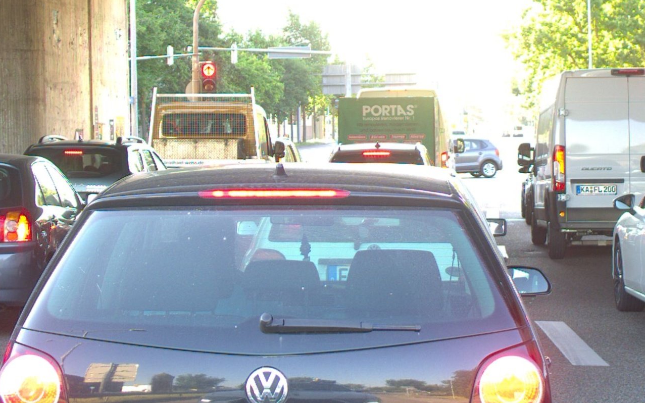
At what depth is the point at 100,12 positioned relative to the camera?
34022 millimetres

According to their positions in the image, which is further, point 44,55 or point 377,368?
point 44,55

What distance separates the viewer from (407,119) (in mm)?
28632

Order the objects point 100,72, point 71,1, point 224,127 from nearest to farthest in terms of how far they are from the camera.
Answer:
point 224,127 < point 71,1 < point 100,72

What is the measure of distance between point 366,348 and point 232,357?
0.35 m

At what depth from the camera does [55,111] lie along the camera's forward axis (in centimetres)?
3048

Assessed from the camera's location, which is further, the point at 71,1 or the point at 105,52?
the point at 105,52

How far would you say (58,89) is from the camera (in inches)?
1205

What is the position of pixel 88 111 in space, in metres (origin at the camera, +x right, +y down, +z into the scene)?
(-4.45, -1.69, 32.94)

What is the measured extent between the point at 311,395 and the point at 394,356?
25cm

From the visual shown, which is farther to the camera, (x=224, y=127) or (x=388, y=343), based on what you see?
(x=224, y=127)

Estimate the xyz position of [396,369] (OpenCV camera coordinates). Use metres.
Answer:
(0.19, 0.43, 4.45)

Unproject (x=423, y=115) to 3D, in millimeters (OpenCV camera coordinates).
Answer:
(1662, -1408, 28610)

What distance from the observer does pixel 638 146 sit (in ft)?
73.9

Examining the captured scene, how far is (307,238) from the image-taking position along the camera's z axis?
4.52 meters

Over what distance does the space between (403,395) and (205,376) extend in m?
0.50

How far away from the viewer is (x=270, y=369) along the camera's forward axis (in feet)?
14.5

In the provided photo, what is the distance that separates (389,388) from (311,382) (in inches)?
7.7

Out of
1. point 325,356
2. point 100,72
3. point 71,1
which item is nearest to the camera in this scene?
point 325,356

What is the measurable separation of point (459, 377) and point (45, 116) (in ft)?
87.0

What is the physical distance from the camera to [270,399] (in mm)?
4380

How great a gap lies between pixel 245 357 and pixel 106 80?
30655mm

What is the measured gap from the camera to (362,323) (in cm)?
446
